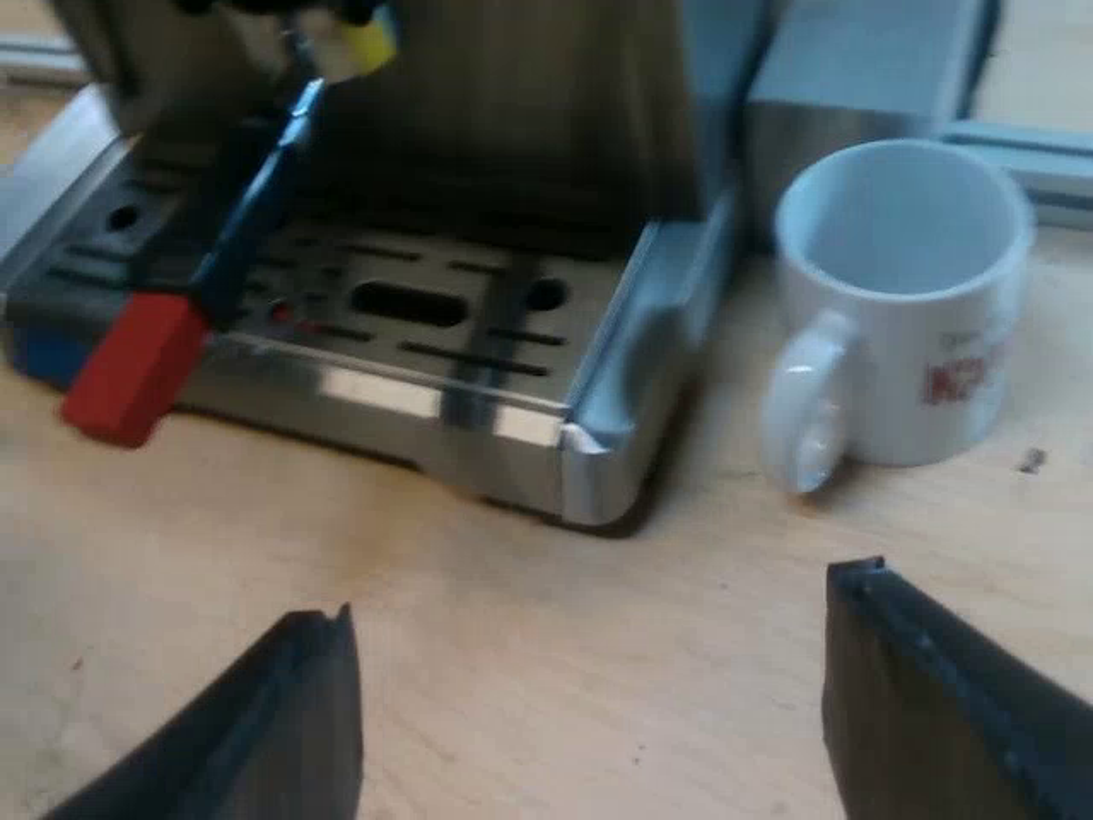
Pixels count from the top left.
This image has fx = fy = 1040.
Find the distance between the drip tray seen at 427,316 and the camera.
43.6 cm
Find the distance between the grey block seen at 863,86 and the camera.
42.8 cm
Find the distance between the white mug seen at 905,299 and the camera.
33.9 cm
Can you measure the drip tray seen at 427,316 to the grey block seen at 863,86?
20.1 cm
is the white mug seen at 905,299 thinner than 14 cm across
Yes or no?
Yes
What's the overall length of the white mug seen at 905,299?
12.2 cm
